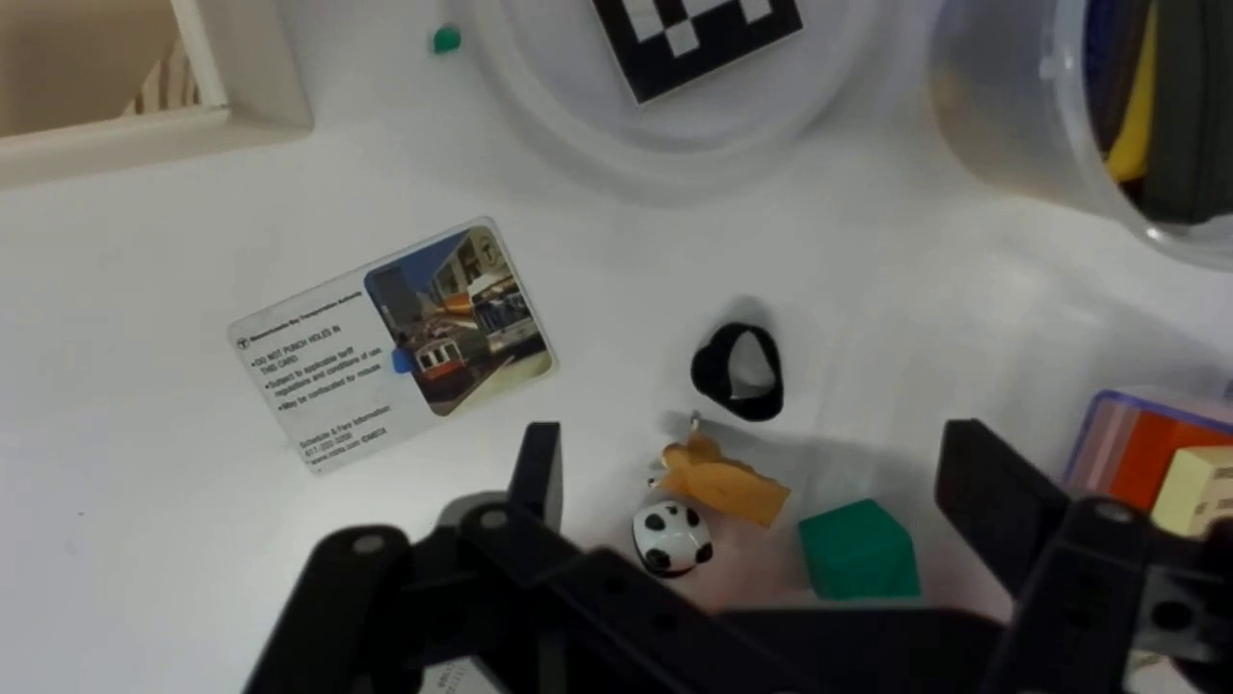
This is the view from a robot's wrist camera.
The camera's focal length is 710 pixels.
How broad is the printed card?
5.4 cm.
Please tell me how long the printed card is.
8.7 cm.
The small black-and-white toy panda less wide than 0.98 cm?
No.
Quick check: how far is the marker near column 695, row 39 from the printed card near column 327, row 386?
15.1 cm.
